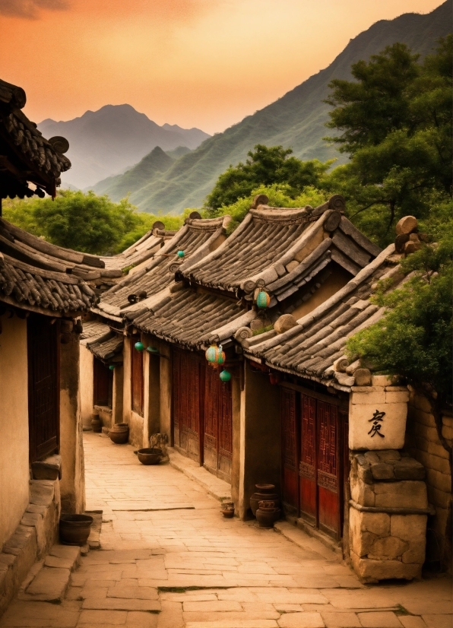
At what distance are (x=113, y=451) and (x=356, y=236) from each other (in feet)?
33.5

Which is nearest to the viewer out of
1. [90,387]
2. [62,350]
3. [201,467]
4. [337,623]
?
[337,623]

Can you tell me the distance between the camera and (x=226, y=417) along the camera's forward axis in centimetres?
1742

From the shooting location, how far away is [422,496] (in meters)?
10.7

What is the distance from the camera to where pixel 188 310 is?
62.7ft

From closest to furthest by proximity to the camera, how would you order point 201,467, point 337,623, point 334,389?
point 337,623 → point 334,389 → point 201,467

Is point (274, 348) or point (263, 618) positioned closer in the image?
point (263, 618)

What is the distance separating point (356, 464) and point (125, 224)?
141ft

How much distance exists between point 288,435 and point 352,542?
371cm

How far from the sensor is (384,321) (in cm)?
1042

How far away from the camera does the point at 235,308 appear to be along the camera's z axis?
16984 millimetres

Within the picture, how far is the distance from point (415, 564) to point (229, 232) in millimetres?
12732

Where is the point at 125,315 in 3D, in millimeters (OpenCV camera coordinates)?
(-2625, 29, 21359)

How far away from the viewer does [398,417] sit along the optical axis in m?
10.9

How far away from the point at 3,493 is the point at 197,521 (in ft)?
21.1

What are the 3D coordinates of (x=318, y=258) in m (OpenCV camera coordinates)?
(1.71, -1.03, 15.38)

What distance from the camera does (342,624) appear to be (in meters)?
9.34

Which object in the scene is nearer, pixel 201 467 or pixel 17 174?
pixel 17 174

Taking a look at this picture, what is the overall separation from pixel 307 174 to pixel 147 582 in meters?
28.5

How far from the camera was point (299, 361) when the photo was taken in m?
12.2

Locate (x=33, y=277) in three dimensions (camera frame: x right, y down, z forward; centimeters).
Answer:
(-222, -41, 946)

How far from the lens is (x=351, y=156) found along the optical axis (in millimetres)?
27312
